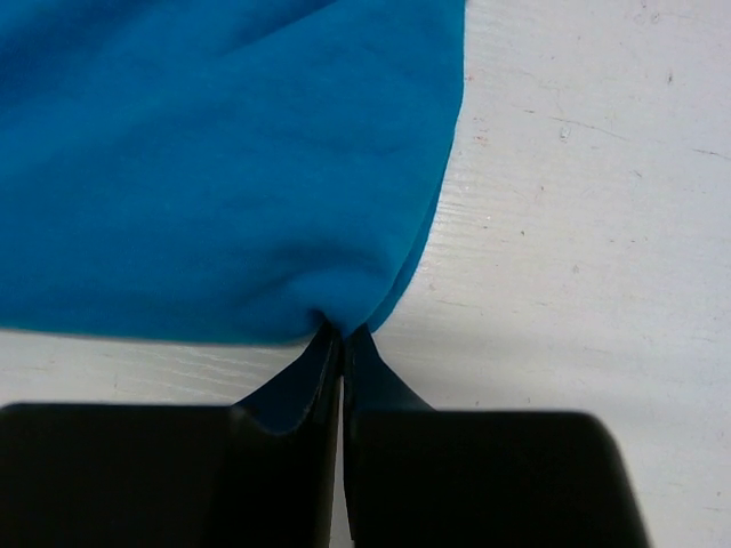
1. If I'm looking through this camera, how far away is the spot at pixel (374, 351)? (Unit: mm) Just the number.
112
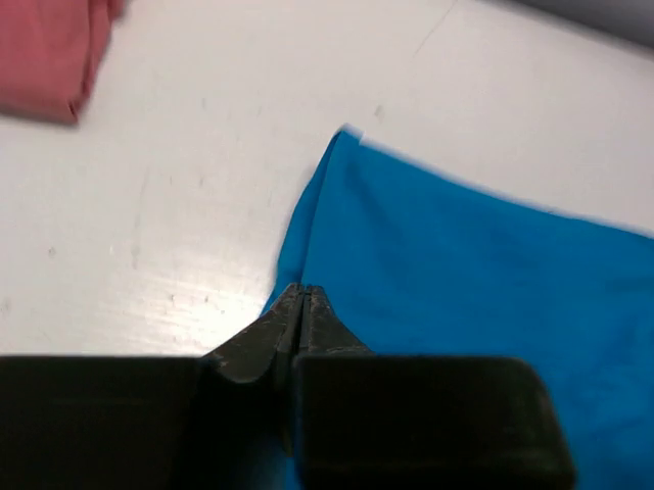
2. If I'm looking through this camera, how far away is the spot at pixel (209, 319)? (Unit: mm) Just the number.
220
